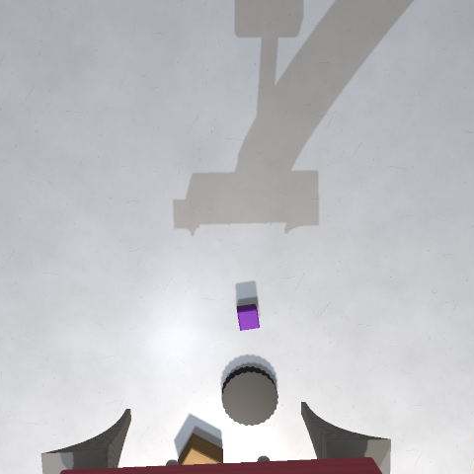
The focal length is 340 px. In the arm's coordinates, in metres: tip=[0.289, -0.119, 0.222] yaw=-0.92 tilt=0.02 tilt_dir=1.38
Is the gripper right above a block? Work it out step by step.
Block: pixel (248, 317)
Going straight down, the gripper lands at: (215, 306)
Gap right in the image ≈ 0.032 m
Gap up in the image ≈ -0.007 m
Image right, in the arm's axes = (cos(yaw), sin(yaw)) = (cos(-0.92), sin(-0.92)) = (0.606, -0.796)
Image up, in the arm's axes = (-sin(yaw), cos(yaw)) = (0.796, 0.606)
Move = gap right * image right + gap up * image up = 0.032 * (0.606, -0.796) + (-0.007) * (0.796, 0.606) = (0.014, -0.030) m
New position = tip + move = (0.289, -0.119) + (0.014, -0.030) = (0.303, -0.149) m
Length of the move = sqrt(0.014^2 + (-0.030)^2) = 0.033 m
Lined up (within 0.02 m)? 0.033 >= 0.02, so no
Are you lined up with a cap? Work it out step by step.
Cap: pixel (249, 396)
Going straight down, the gripper lands at: (215, 306)
Gap right in the image ≈ 0.032 m
Gap up in the image ≈ -0.095 m
Image right, in the arm's axes = (cos(yaw), sin(yaw)) = (cos(-0.92), sin(-0.92)) = (0.606, -0.796)
Image up, in the arm's axes = (-sin(yaw), cos(yaw)) = (0.796, 0.606)
Move = gap right * image right + gap up * image up = 0.032 * (0.606, -0.796) + (-0.095) * (0.796, 0.606) = (-0.056, -0.083) m
New position = tip + move = (0.289, -0.119) + (-0.056, -0.083) = (0.233, -0.202) m
Length of the move = sqrt((-0.056)^2 + (-0.083)^2) = 0.100 m
Lined up (within 0.02 m)? 0.100 >= 0.02, so no
